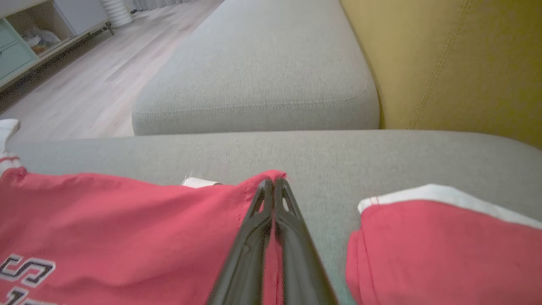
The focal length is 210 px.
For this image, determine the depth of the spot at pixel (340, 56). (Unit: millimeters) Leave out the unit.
450
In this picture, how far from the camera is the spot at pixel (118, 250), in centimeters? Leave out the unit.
16.8
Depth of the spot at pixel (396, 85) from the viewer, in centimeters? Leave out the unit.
36.9
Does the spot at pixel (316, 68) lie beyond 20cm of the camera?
Yes.
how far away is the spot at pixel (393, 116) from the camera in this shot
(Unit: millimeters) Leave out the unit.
389
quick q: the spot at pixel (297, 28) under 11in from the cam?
No.
